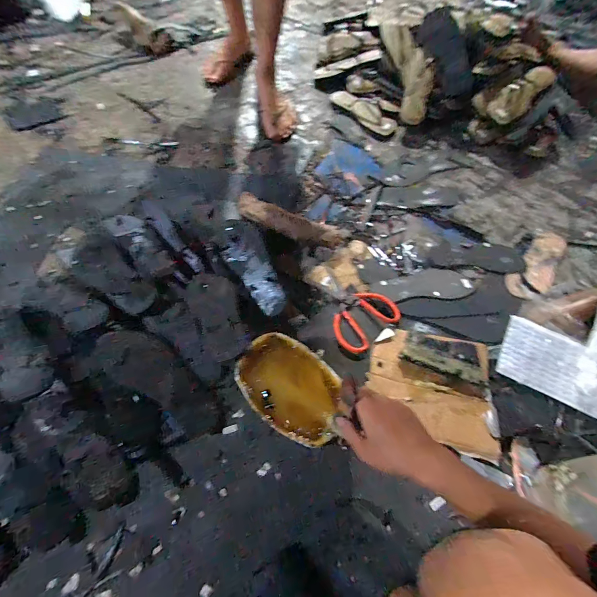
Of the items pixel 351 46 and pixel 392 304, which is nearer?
pixel 392 304

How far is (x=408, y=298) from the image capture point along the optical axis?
67.6cm

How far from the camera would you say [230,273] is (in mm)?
652

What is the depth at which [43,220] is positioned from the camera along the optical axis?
0.730 m

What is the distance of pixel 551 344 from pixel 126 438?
0.799 metres

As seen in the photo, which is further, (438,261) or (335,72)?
(335,72)

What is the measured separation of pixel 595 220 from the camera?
0.803m

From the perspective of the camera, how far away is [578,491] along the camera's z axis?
0.432m

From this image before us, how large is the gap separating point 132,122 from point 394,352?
996 mm

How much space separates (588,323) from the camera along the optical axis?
60.1cm

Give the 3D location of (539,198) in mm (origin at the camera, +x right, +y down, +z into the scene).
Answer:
(651, -270, 839)

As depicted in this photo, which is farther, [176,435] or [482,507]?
[176,435]

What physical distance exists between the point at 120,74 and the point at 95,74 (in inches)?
3.00

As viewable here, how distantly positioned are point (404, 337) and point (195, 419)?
1.374ft

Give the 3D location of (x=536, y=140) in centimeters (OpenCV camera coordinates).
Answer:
(70.2, -46.6, 91.4)

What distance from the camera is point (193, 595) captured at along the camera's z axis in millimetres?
453

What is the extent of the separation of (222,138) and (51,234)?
0.518 metres

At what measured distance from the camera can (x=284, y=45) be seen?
1.214 metres

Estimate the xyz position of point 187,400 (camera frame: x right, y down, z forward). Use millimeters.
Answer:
(-201, 185, 561)

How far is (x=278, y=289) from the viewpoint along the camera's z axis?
2.071 ft

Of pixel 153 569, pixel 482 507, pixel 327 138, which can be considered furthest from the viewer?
pixel 327 138

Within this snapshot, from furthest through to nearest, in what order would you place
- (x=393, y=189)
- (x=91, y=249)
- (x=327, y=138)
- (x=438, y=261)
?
(x=327, y=138), (x=393, y=189), (x=438, y=261), (x=91, y=249)

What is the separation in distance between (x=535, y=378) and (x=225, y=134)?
0.984m
